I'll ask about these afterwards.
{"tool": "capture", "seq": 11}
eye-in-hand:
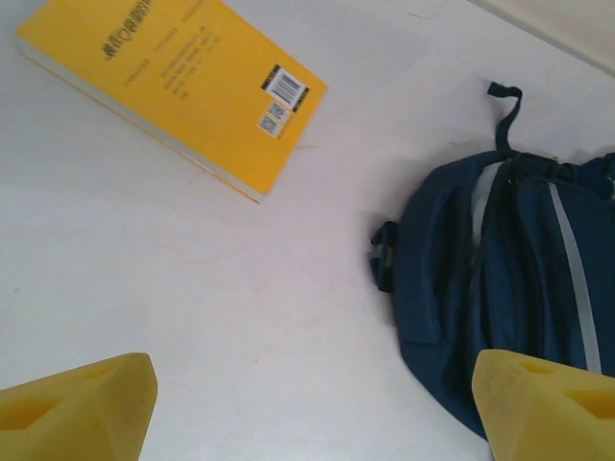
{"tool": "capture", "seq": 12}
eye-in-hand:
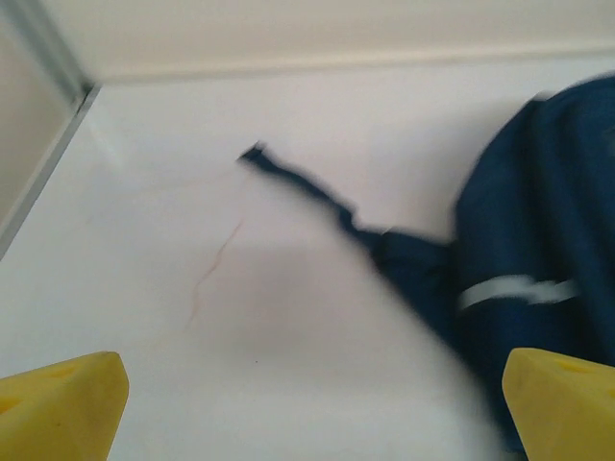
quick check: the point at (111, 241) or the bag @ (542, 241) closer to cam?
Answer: The bag @ (542, 241)
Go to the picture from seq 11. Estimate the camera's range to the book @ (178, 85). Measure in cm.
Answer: 30.2 cm
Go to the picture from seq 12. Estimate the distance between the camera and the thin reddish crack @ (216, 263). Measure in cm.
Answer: 29.2 cm
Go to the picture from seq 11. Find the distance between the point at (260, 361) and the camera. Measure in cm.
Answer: 30.3 cm
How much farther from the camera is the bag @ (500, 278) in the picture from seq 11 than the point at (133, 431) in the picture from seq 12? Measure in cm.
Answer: 10.8 cm
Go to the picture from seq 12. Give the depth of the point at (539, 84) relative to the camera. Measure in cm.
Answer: 39.0 cm
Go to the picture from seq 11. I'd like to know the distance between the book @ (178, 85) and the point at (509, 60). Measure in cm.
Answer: 47.8 cm
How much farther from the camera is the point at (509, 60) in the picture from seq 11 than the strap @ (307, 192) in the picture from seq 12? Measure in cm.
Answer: 21.3 cm
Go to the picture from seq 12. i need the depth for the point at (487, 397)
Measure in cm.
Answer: 21.6 cm
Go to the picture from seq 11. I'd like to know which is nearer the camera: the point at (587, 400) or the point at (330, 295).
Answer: The point at (587, 400)
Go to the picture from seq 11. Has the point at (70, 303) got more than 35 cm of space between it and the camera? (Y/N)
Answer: N
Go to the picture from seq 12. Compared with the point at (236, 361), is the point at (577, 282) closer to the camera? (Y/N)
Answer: Y
